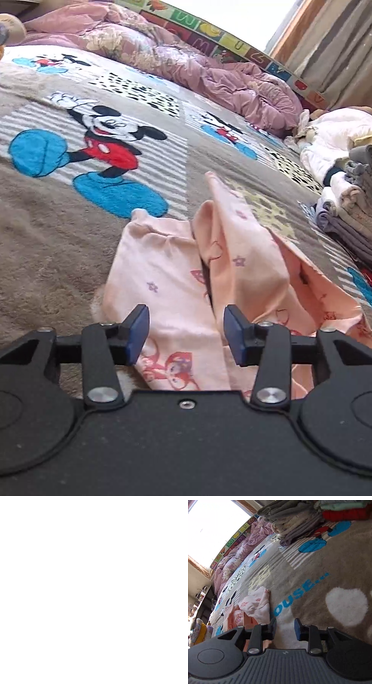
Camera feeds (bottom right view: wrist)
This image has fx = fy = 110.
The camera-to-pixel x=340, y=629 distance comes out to 0.125 m.
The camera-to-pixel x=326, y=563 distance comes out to 0.213 m.
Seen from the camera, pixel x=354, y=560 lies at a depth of 0.161 m.
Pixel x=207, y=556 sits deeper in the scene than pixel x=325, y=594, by 1.450 m.
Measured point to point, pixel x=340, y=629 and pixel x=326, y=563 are 0.148 m apart.
